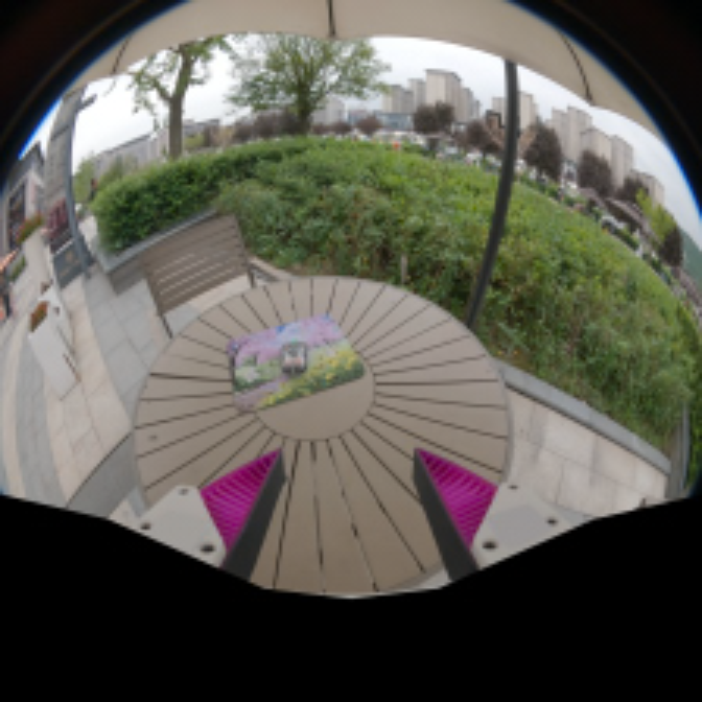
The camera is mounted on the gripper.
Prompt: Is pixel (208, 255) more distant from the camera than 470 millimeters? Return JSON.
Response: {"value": true}

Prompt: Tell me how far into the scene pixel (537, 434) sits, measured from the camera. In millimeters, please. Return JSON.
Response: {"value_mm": 1291}

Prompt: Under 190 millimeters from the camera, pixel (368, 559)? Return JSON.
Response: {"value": false}

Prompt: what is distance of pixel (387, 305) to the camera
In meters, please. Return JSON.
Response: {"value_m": 0.741}

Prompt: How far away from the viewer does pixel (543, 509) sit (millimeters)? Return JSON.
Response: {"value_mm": 72}

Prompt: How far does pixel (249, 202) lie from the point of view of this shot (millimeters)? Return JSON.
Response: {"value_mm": 2346}

